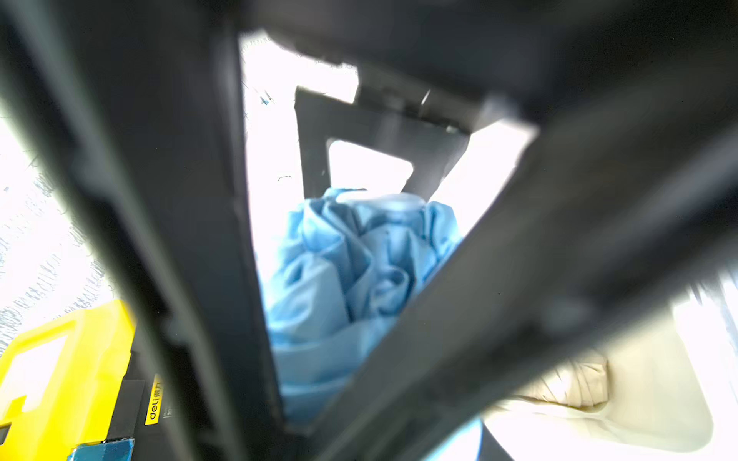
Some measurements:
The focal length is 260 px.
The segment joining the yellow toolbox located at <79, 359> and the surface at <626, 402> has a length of 533mm.
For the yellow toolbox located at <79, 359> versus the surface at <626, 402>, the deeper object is the yellow toolbox located at <79, 359>.
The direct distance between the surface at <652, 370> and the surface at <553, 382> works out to 67mm.
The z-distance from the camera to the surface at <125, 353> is 318mm.
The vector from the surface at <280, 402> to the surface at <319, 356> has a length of 18mm.
